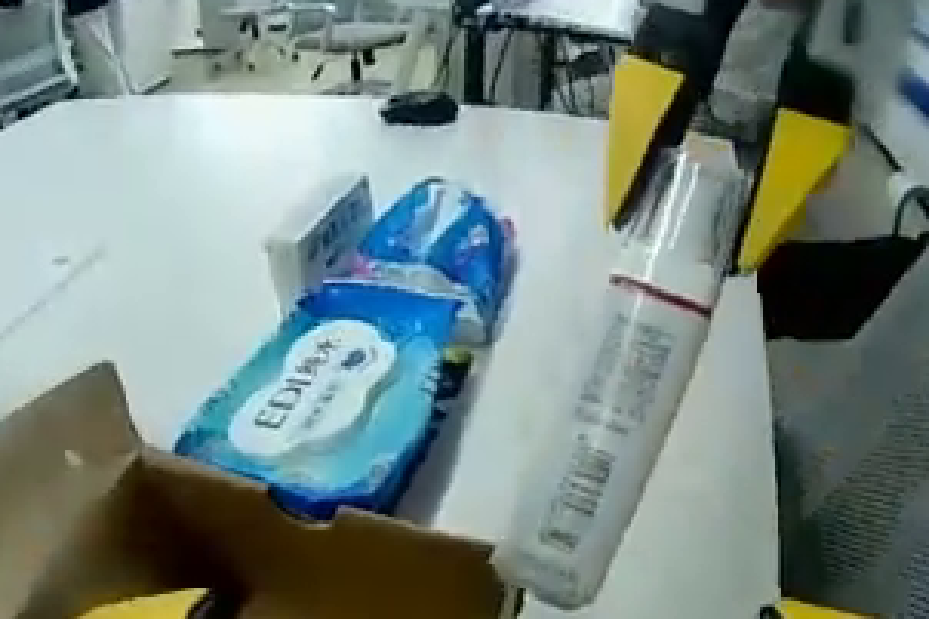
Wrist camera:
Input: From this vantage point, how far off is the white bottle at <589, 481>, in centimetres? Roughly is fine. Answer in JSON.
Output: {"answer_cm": 15}
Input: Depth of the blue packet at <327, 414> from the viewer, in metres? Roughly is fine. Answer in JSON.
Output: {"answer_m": 0.31}
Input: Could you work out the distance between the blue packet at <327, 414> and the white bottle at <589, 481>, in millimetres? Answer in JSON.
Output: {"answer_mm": 194}
